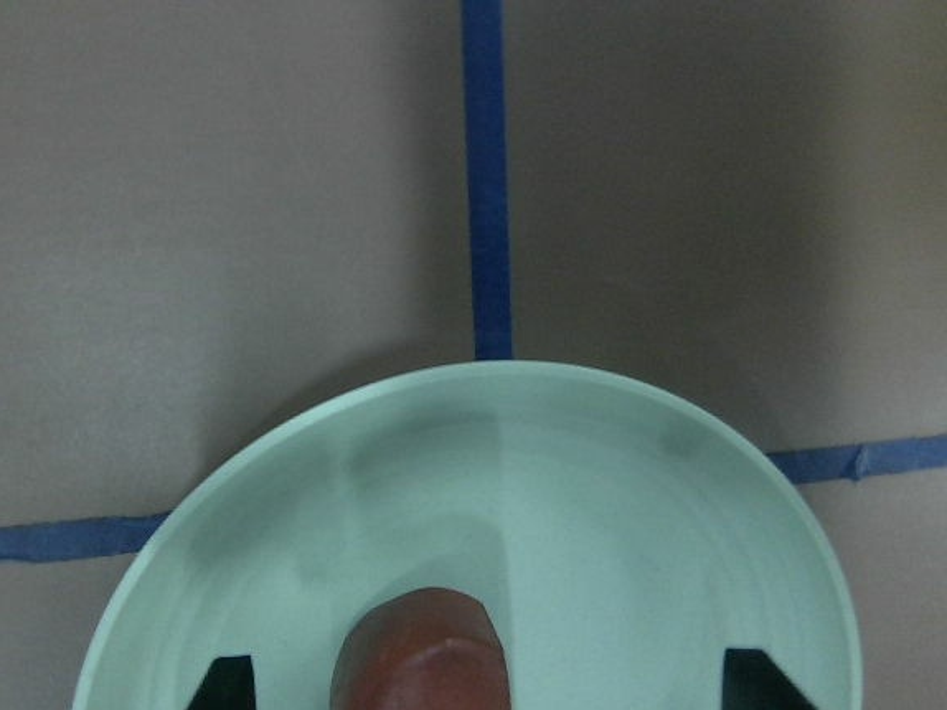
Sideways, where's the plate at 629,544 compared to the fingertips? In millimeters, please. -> right: 43
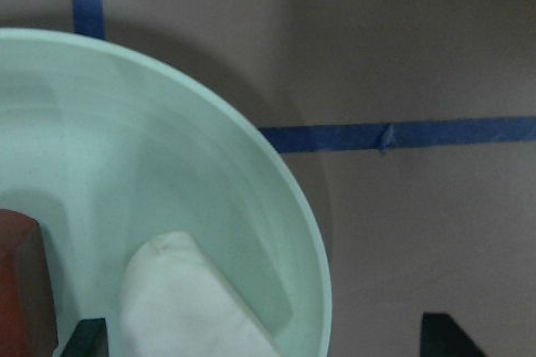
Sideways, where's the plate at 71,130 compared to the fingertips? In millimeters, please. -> left: 63
